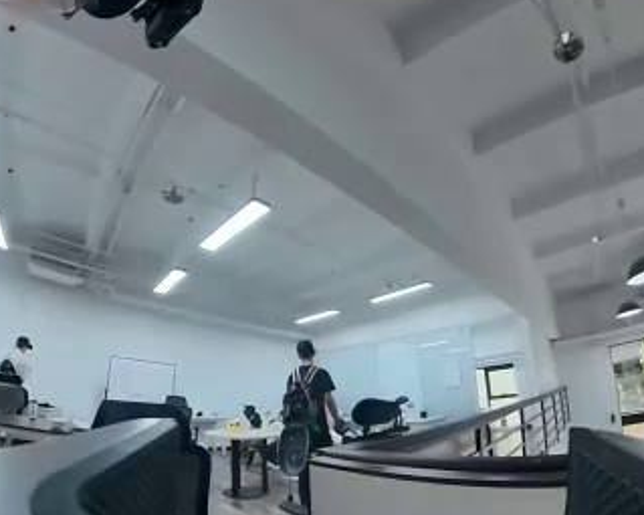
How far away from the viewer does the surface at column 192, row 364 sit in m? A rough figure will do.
5.7 m.
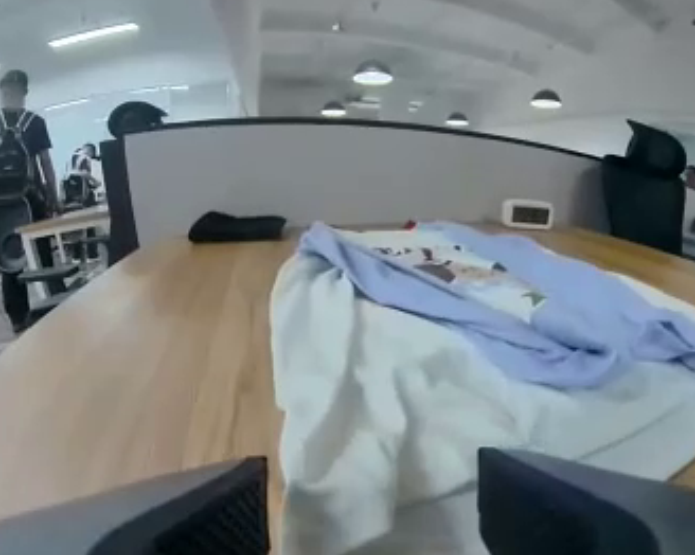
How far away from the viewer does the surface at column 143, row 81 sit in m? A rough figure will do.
4.1 m.
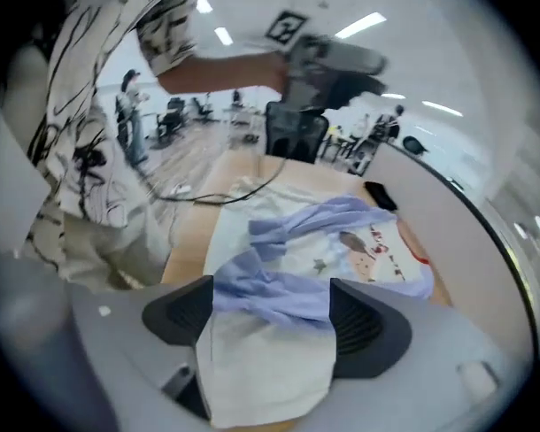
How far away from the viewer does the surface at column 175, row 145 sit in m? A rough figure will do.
2.4 m.
